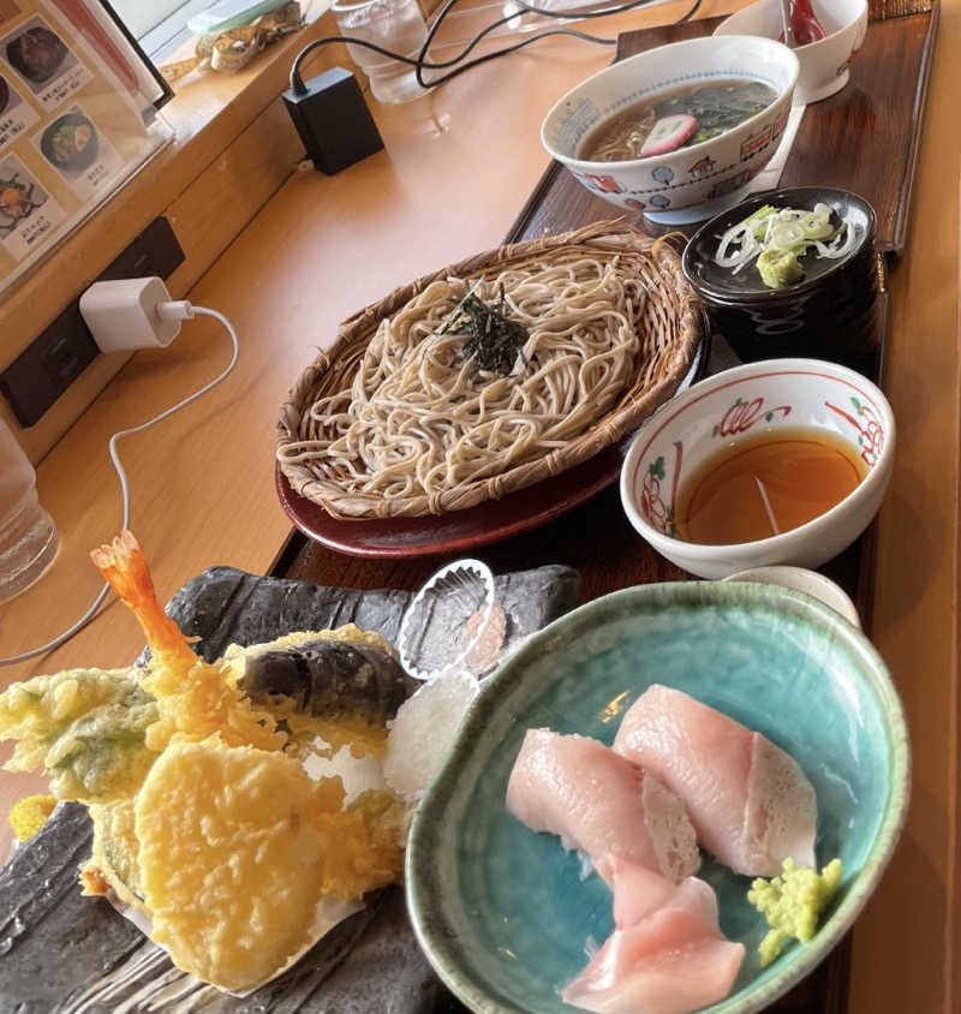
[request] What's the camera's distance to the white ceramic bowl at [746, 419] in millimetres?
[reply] The depth is 632 millimeters.
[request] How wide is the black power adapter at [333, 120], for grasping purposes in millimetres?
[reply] Probably around 51 millimeters.
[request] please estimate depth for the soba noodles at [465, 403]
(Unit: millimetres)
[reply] 734 millimeters.
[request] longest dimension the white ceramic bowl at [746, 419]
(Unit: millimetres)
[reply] My estimate is 114 millimeters.
